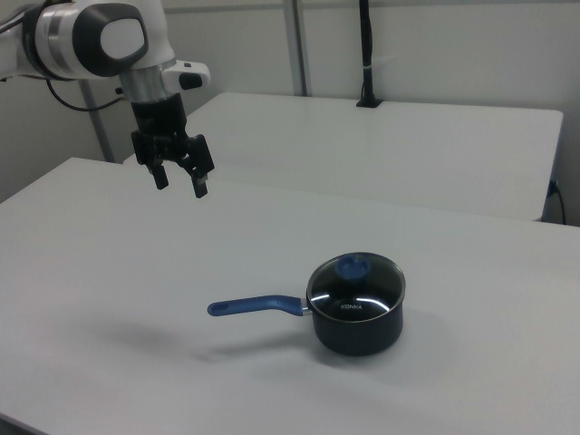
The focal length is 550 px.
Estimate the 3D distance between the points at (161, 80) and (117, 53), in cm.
9.8
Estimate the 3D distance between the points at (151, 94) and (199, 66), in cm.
8.5
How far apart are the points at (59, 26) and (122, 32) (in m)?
0.075
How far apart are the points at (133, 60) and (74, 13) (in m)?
0.091
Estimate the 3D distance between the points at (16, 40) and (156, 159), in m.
0.266
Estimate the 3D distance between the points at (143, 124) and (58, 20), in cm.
19.1
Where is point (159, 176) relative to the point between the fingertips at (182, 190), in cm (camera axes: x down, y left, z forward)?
-2.5, 4.2, 1.0
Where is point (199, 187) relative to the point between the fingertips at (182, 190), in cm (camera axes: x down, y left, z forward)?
-0.4, -3.6, -4.3
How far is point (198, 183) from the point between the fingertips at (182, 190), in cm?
5.9
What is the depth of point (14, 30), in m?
0.715
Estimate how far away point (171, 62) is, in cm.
80.0
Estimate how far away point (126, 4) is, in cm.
72.1
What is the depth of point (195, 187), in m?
0.876
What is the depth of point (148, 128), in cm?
82.8
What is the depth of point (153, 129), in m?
0.826
